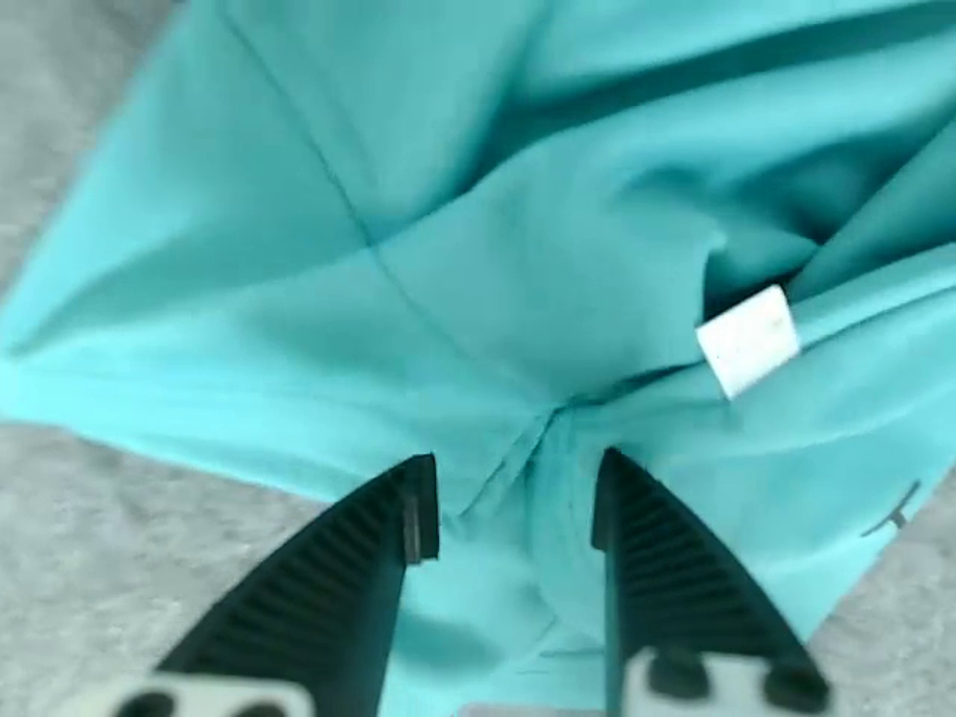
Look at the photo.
the white tag at 747,338 grip opening - 0.019 meters.
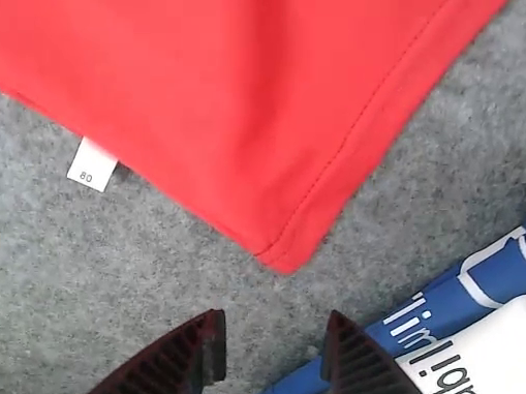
the small white label at 90,165 grip opening - 0.015 meters.
